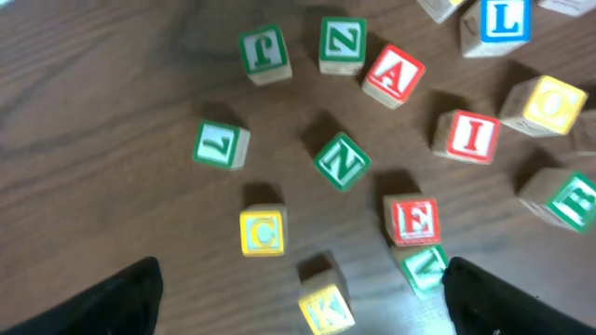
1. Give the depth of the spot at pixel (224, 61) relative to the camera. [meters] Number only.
0.239
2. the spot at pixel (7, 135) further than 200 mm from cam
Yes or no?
yes
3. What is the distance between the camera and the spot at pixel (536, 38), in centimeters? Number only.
21.9
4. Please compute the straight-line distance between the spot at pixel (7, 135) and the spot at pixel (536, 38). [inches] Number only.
17.0
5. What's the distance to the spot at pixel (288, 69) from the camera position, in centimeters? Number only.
21.5
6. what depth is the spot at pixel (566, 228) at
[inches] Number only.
8.1
